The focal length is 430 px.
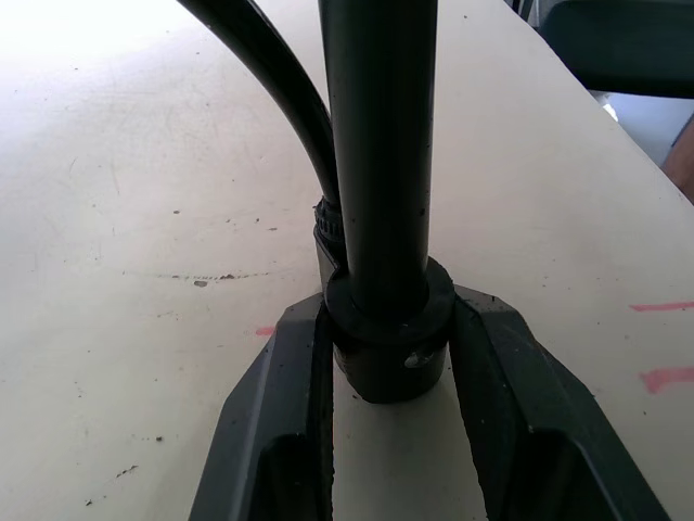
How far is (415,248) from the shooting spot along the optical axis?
0.076m

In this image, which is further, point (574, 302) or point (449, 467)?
point (574, 302)

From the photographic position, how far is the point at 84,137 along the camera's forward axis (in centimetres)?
19.4

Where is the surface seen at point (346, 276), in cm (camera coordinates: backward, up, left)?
(-9.3, -0.3, 0.0)

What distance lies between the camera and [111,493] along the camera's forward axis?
0.299ft

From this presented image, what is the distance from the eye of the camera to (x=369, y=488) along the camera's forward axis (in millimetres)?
86

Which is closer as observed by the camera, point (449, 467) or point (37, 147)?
point (449, 467)

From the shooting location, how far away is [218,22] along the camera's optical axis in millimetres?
66

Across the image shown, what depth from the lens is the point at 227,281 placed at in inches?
5.07

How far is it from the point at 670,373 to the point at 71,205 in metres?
0.197

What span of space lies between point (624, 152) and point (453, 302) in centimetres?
12.6

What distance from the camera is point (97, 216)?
0.506ft

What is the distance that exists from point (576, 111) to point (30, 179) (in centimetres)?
23.3

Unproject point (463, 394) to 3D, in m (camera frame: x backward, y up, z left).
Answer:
(-0.082, -0.025, -0.022)

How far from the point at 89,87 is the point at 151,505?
0.743 ft

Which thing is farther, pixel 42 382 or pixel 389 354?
pixel 42 382

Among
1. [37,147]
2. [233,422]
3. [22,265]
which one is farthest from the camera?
[37,147]

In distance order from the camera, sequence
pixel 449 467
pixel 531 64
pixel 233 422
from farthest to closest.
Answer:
1. pixel 531 64
2. pixel 449 467
3. pixel 233 422

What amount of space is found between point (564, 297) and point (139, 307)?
0.122 metres

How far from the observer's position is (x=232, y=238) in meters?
0.142

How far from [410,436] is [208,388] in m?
0.050

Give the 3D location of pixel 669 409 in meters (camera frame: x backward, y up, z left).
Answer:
(-0.096, -0.033, -0.073)

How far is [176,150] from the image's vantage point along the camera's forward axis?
182 mm
